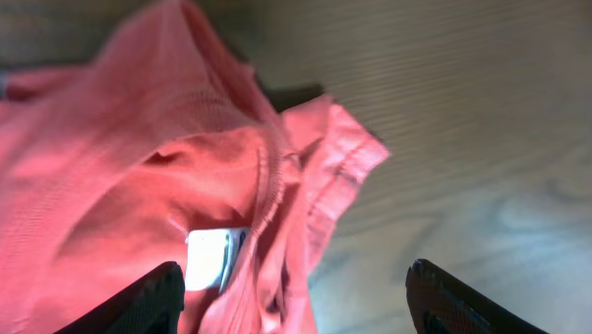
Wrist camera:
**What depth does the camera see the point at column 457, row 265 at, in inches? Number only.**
10.8

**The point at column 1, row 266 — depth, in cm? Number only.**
15.7

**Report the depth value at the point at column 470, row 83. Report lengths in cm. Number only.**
25.1

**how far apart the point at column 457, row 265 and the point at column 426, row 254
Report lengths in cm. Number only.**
3.7

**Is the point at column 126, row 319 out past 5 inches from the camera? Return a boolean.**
false

